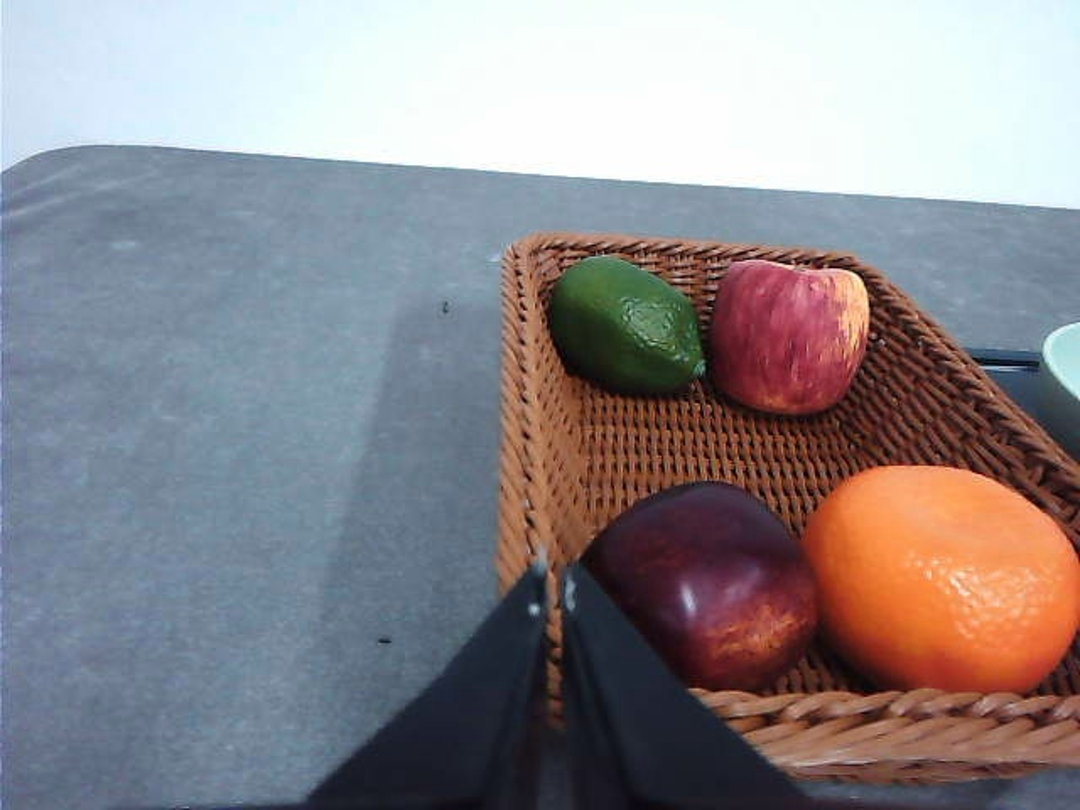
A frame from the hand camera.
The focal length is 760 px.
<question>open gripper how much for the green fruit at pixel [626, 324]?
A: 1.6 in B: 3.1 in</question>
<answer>B</answer>
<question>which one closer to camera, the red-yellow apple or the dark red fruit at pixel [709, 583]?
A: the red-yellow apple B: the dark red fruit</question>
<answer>B</answer>
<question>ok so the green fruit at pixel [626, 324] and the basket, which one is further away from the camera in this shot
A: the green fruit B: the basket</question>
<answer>A</answer>
